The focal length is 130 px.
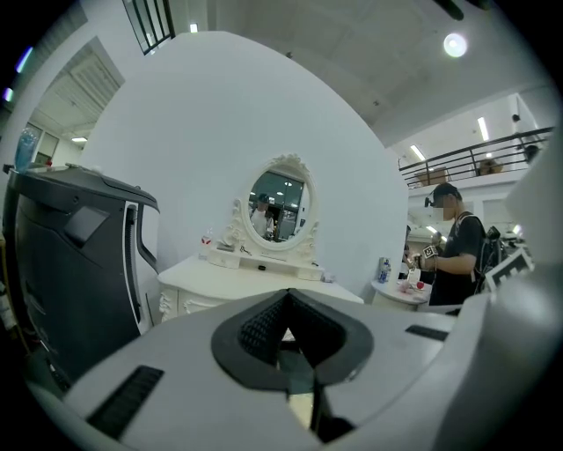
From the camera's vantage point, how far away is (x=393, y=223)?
129.0 cm

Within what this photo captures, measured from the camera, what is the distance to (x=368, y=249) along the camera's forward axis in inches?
45.58

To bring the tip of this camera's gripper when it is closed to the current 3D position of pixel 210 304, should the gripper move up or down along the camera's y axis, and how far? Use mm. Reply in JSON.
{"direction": "down", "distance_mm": 253}

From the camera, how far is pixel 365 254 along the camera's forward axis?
1.147 metres

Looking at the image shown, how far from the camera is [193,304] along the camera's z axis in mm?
413

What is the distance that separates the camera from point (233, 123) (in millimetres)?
803

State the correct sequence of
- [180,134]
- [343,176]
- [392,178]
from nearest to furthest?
[180,134]
[343,176]
[392,178]

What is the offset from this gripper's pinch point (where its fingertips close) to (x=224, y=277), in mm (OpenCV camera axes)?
(-299, 210, 494)

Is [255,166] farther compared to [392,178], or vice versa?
[392,178]

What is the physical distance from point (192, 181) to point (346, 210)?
1.198 meters

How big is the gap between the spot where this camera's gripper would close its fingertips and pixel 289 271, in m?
0.794

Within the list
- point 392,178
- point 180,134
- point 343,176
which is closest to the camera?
point 180,134

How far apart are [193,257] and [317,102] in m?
1.703

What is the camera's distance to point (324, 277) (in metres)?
0.885

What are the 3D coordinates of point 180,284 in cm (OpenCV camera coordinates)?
(-40.0, 23.4, 41.7)

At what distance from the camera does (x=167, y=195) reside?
27.31 inches

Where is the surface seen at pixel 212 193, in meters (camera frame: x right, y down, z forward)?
(-0.460, -0.205, 0.792)

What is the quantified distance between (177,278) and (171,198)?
0.551m

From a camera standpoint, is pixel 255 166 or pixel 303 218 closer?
pixel 255 166

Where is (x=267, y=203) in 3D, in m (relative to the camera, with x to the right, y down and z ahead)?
(-0.114, -0.161, 0.963)

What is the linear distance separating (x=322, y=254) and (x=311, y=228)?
22.8 centimetres

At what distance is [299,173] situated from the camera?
101.8cm

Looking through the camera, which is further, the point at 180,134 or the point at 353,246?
the point at 353,246

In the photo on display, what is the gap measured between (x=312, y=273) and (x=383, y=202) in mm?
1142

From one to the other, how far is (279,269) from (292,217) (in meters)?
0.402

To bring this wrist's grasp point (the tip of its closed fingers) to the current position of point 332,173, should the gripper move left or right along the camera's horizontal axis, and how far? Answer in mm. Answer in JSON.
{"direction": "right", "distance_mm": 405}

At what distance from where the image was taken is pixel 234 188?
83.4 cm
